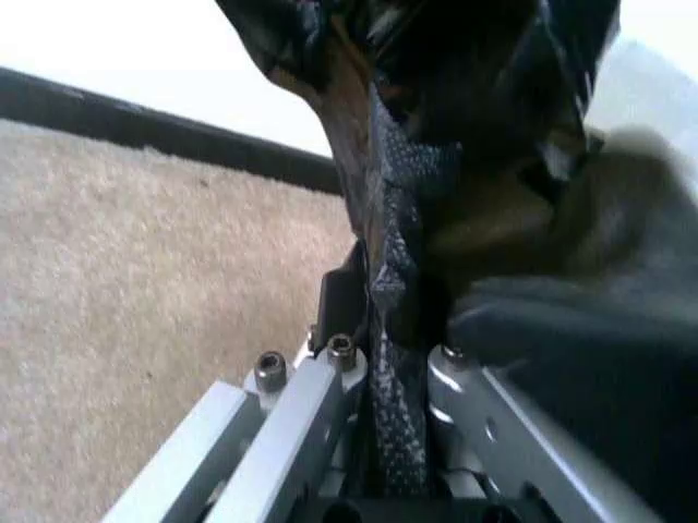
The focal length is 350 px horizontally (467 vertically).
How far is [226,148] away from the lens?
1.641ft

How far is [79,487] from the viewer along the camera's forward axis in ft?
0.991

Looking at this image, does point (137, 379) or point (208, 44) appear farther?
point (208, 44)

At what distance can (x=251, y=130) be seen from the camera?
0.493 meters

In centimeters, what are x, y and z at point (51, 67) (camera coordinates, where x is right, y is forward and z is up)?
(-34.2, 40.2, 17.3)

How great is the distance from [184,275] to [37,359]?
14.7cm

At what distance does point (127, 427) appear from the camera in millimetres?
336

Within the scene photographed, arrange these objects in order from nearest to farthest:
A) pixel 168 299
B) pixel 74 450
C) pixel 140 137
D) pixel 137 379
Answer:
1. pixel 74 450
2. pixel 137 379
3. pixel 168 299
4. pixel 140 137

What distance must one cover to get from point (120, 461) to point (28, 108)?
1.123 ft

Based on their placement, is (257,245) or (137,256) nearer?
(137,256)

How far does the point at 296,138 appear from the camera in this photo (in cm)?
51.3

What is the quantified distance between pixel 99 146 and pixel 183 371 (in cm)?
26.1

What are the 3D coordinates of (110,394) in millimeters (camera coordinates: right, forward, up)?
(-232, 342, -94)

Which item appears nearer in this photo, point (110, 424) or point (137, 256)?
point (110, 424)

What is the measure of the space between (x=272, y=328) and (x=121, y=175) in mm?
244

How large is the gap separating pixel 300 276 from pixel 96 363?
9.53 inches

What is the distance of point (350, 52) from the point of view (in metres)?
0.097

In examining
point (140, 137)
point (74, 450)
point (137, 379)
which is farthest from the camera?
point (140, 137)

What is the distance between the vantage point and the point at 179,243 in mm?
441

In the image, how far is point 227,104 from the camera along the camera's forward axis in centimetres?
46.4

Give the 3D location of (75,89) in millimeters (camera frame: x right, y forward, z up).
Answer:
(-329, 421, 160)

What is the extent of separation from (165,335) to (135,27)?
0.259m

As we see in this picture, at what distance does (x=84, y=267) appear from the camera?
383 millimetres
